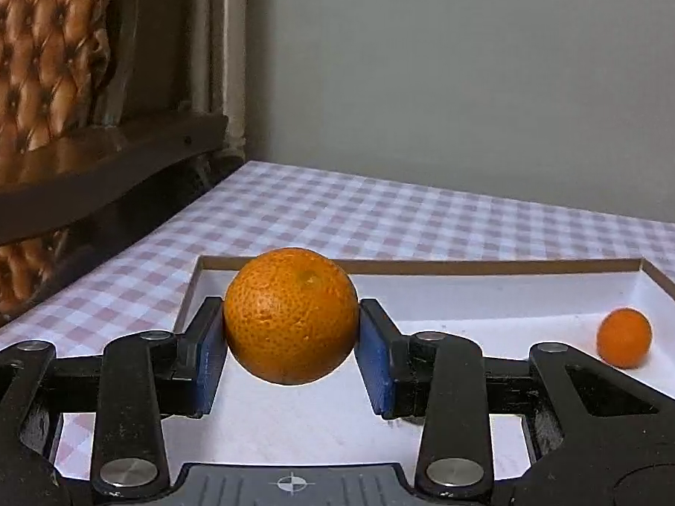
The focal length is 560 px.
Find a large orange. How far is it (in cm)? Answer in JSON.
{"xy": [290, 306], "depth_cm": 12.9}
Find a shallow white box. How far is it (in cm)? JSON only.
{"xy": [509, 306], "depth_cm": 35.6}
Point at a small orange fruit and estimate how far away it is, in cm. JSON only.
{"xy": [625, 333], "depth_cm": 29.3}
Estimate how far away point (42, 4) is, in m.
0.58
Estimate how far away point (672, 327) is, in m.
0.30
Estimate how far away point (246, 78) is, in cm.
73.8
